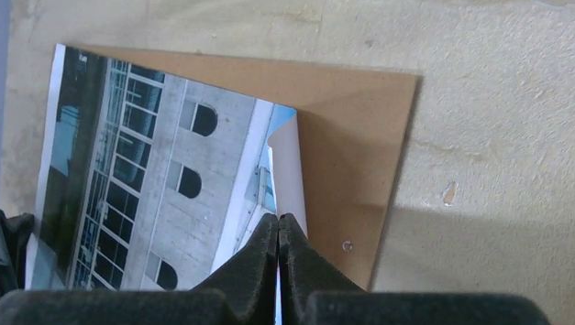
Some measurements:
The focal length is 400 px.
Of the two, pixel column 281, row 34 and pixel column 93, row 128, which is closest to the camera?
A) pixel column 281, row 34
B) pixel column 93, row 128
A
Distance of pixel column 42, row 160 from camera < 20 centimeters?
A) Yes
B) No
B
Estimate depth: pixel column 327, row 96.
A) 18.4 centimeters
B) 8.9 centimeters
A
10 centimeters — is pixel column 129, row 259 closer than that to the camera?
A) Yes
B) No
B
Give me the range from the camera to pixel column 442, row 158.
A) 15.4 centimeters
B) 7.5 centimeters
A
